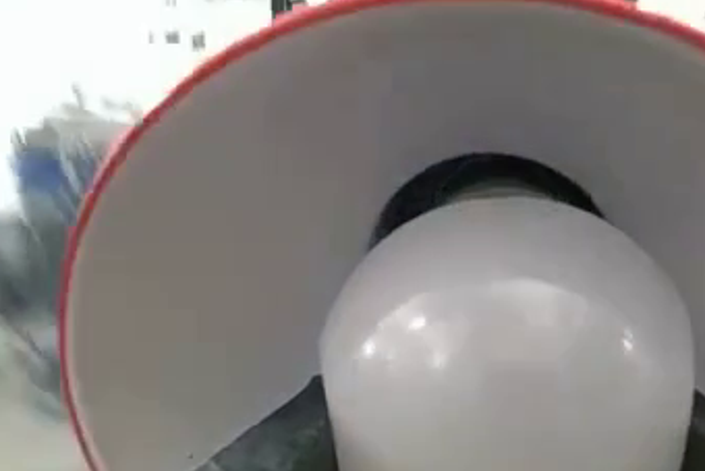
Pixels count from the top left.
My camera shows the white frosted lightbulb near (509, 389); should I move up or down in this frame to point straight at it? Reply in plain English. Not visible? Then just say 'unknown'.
As shown by the wrist cam, the gripper reaches the white frosted lightbulb near (509, 389) in aim by moving up.
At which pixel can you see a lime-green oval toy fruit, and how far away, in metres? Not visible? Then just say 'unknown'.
unknown
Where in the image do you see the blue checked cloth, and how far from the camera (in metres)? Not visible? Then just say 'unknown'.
unknown
